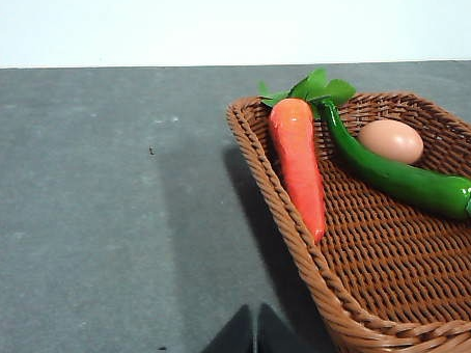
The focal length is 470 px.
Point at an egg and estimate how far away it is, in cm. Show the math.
Location: (390, 140)
Opposite edges: (362, 128), (422, 151)
Size in pixels = sqrt((422 - 362)**2 + (151 - 128)**2) = 64 px
True size ~ 5.7 cm
Depth = focal length * true size / size in pixels = 470 * 5.7 / 64 = 41.9 cm
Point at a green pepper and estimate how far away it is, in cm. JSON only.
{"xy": [398, 177], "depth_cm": 37.9}
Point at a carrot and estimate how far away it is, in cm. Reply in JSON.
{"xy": [297, 162], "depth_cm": 36.5}
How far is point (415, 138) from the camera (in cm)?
42.1
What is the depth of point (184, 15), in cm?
68.8
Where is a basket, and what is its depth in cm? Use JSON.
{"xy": [455, 329], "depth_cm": 20.2}
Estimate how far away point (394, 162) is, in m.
0.396
